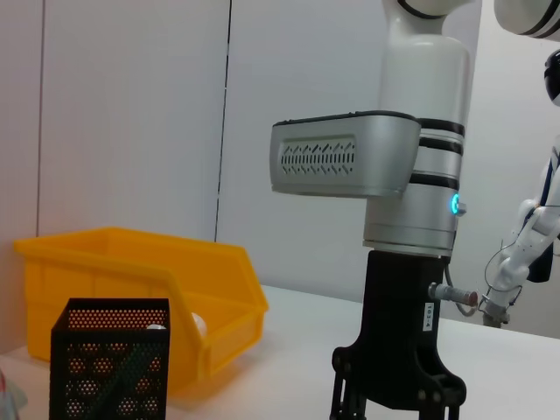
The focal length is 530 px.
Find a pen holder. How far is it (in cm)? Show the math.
Pixel: (109, 362)
Edges: (51, 359), (168, 360)
Span in the image = sqrt((168 - 51)^2 + (360 - 359)^2) = 117 px
True span: about 7.1 cm
Distance from the camera = focal length * true span / span in the image = 530 * 7.1 / 117 = 32.2 cm
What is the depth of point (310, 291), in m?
0.922
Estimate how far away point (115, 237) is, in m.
0.654
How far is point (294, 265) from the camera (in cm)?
93.0
